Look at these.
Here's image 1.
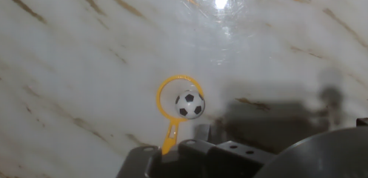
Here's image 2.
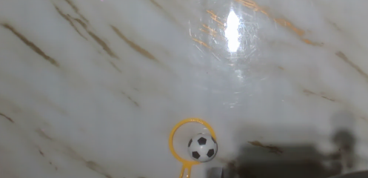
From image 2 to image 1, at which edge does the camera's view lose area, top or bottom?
top
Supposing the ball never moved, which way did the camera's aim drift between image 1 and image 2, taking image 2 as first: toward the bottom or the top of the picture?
the bottom
